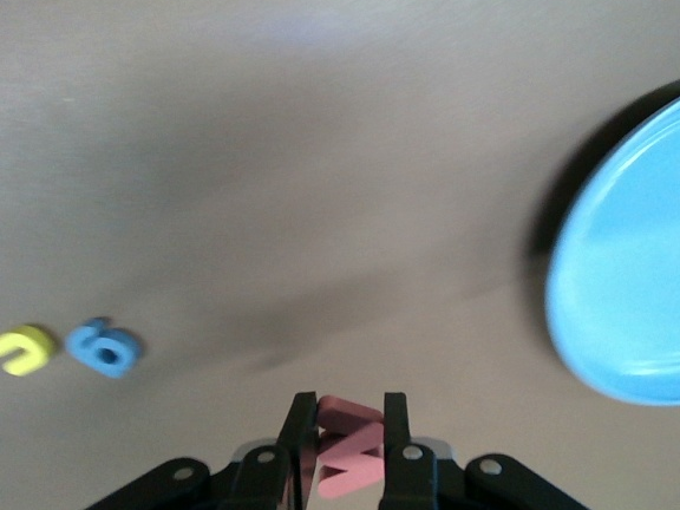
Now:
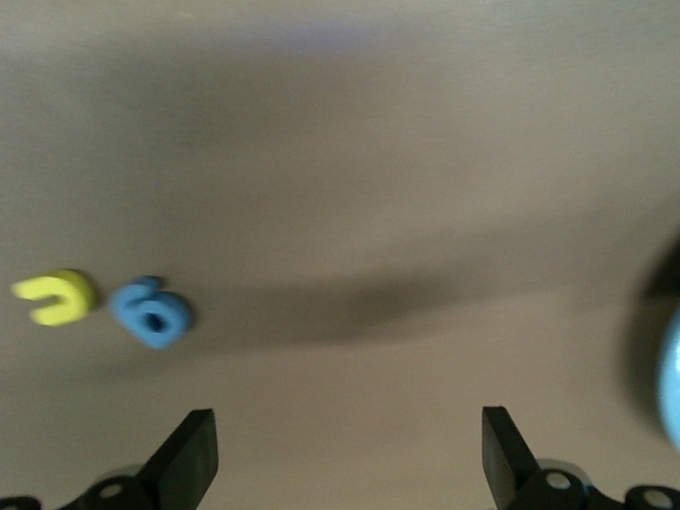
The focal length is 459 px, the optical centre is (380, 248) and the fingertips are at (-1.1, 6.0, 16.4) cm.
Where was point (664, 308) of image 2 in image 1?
[546, 260]
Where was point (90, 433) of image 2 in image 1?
[74, 464]
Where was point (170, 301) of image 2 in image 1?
[118, 335]
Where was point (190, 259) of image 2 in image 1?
[127, 297]
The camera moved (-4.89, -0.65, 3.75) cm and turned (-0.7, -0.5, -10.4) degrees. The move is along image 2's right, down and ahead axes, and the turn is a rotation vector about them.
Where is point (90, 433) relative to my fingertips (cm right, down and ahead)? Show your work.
Match in image 1: (74, 464)
Lens distortion: small
Corrected for the turn = (74, 464) rotated by (0.7, 0.5, 10.4) degrees = (48, 398)
Shift in x = 48 - 90 = -42 px
Pixels from centre = 48 - 380 = -332 px
Depth = (focal length * move right - pixels from centre * move ahead) / shift = (459 * (-4.89) - (-332) * 3.75) / (-42) = (-2244.51 - (-1245)) / (-42) = -999.51 / (-42) = 23.8 cm
Right of the camera ~ -15.3 cm
Down from the camera ~ 9.7 cm
Offset = (right, down, depth) - fingertips = (-15.3, 9.7, 23.8) - (-1.1, 6.0, 16.4) = (-14.2, 3.7, 7.4) cm
If I closed now, would that point be between the fingertips? no
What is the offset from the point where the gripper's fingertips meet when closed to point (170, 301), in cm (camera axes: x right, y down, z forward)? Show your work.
Match in image 1: (118, 335)
Lens distortion: small
Corrected for the turn = (118, 335) rotated by (0.7, 0.5, 10.4) degrees = (113, 281)
Shift in x = 113 - 170 = -57 px
Pixels from centre = 113 - 380 = -267 px
Depth = (focal length * move right - pixels from centre * move ahead) / shift = (459 * (-4.89) - (-267) * 3.75) / (-57) = (-2244.51 - (-1001.25)) / (-57) = -1243.26 / (-57) = 21.8 cm
Right of the camera = (x - centre x) * depth / focal length = (170 - 380) * 21.8 / 459 = -10.0 cm
Down from the camera = (y - centre y) * depth / focal length = (301 - 248) * 21.8 / 459 = 2.5 cm
Offset = (right, down, depth) - fingertips = (-10.0, 2.5, 21.8) - (-1.1, 6.0, 16.4) = (-8.9, -3.5, 5.4) cm
If I closed now, would that point be between the fingertips? no
